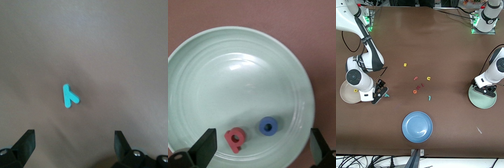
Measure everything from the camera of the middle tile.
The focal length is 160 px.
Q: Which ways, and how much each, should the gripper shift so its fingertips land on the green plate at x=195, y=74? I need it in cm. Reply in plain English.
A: 9.5 cm left, 5.4 cm up and 5.1 cm forward from the fingertips.
